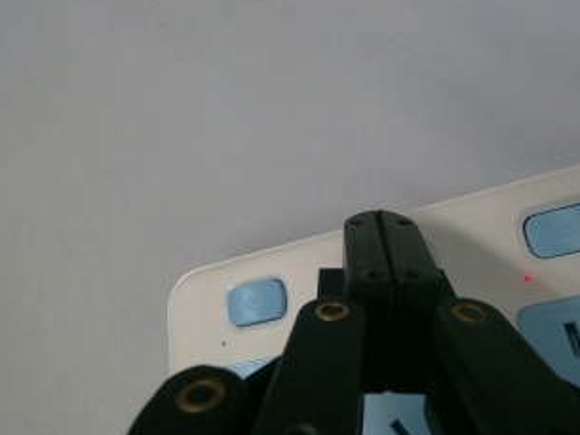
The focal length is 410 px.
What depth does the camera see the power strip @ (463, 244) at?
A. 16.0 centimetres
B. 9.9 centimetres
B
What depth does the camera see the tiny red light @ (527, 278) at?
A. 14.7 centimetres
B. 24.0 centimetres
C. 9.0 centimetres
C
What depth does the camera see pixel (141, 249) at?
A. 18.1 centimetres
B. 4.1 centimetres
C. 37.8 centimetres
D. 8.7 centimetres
A
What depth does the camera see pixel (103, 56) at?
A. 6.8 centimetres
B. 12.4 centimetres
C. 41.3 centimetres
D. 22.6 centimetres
D
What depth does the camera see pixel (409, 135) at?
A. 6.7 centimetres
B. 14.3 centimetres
B
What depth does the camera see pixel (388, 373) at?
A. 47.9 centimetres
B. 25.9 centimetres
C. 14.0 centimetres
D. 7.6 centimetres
D
